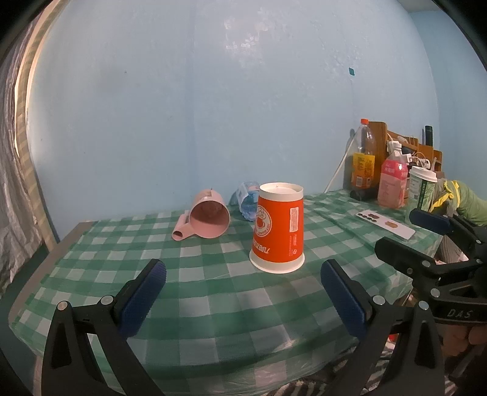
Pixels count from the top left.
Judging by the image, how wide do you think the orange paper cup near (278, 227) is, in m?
0.067 m
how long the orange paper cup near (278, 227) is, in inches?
5.0 in
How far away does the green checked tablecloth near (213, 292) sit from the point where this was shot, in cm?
21.0 cm
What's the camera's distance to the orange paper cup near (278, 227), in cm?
23.2 cm
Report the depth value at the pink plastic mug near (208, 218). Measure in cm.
40.1 cm
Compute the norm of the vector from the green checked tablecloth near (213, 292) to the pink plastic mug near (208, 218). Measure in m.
0.209 m
